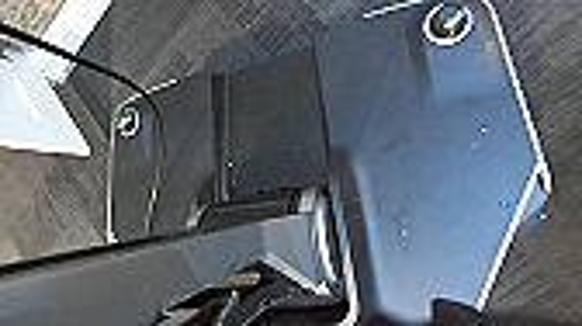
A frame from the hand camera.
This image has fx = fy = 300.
| the spot at (119, 39) depth value | 97.7 cm |
| the spot at (74, 143) to the spot at (119, 39) straight line | 36.9 cm |
| Euclidean the spot at (91, 29)–the spot at (105, 53) | 7.8 cm |
| camera distance the spot at (91, 29) minus the spot at (265, 39) | 14.5 cm |
| camera range to the spot at (74, 143) | 86.8 cm |
| the spot at (32, 109) distance from lens | 81.0 cm |
| the spot at (244, 43) depth estimate | 82.5 cm |
